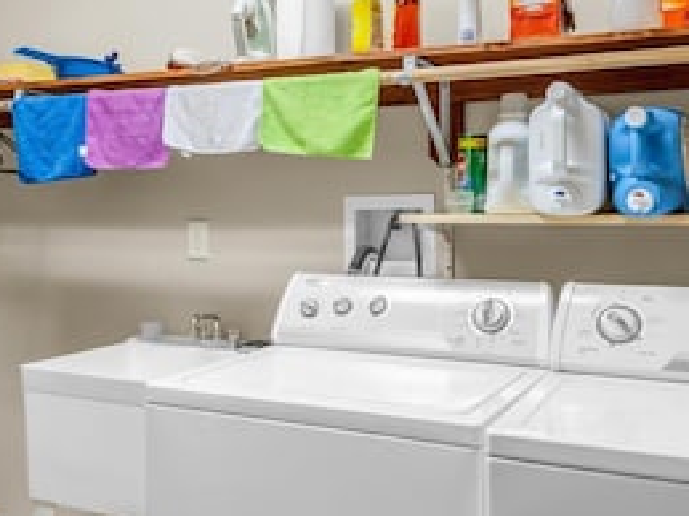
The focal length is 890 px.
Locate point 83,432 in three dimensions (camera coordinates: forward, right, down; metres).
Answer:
(2.15, -0.63, 0.42)

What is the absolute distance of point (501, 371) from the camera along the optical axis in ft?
6.26

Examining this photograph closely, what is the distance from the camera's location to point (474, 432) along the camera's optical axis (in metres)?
1.45

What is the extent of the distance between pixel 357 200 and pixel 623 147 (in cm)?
79

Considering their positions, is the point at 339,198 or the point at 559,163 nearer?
the point at 559,163

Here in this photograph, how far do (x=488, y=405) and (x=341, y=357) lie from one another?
1.77 feet

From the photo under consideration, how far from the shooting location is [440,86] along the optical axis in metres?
2.18

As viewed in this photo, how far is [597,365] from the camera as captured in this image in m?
1.86

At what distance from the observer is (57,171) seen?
236 centimetres

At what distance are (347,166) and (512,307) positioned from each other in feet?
2.32

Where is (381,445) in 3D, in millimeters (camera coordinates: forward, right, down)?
(1511, 60, 310)

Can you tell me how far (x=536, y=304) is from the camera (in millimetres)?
1957

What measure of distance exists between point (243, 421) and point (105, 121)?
3.43ft

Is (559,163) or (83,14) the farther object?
(83,14)

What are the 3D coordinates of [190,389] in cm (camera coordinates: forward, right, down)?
(169, -30, 25)

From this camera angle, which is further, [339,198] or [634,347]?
[339,198]

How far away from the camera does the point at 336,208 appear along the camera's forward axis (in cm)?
248

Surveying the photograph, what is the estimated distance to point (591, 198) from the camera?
1897 mm

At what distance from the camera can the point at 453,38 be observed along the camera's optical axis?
2.32m

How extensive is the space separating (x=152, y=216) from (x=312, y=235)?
570mm

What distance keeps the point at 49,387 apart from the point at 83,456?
0.19 metres
